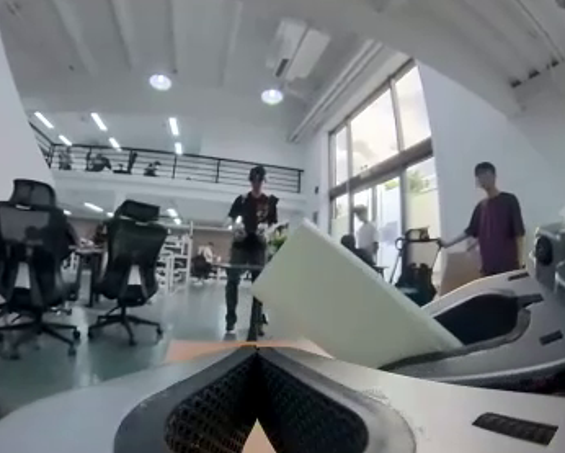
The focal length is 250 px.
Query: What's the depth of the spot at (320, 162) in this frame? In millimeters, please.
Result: about 6174 mm
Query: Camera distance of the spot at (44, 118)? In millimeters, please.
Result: about 4857 mm
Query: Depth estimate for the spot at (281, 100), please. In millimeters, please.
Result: about 5864 mm
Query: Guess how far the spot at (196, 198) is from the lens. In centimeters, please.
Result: about 569.0 cm
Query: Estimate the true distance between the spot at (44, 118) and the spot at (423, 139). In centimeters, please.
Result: about 933.3 cm
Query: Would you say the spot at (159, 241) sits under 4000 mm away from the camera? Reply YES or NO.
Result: YES
